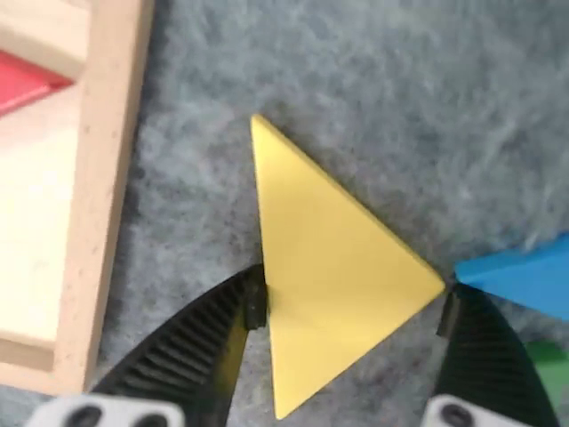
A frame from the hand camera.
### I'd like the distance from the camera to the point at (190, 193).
roughly 111 millimeters

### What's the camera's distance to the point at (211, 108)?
roughly 102 millimeters

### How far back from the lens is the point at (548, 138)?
roughly 101 millimeters

